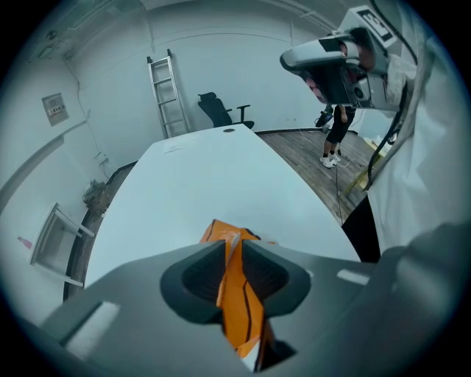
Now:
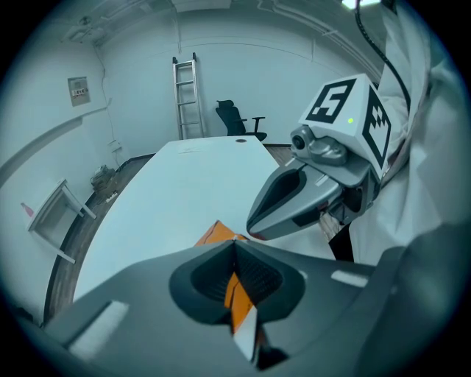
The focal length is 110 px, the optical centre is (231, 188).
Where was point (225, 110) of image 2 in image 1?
[208, 102]
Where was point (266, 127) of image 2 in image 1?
[252, 115]
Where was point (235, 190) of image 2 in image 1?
[231, 184]
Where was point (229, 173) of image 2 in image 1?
[221, 166]
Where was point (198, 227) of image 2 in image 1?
[196, 233]
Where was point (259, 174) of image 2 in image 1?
[254, 162]
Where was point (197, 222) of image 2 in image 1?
[194, 226]
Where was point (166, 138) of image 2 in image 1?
[151, 140]
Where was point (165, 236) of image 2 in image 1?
[161, 249]
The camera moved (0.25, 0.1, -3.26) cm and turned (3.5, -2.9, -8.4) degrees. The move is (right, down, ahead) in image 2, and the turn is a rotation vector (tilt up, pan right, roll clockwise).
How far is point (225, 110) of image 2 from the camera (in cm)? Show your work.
Same point in image 1: (208, 102)
Lens distortion: too large to triangulate
Depth by eye ≈ 148.8 cm
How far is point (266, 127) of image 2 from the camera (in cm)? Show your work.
Same point in image 1: (252, 115)
Lens distortion: too large to triangulate
Depth by eye ≈ 193.0 cm
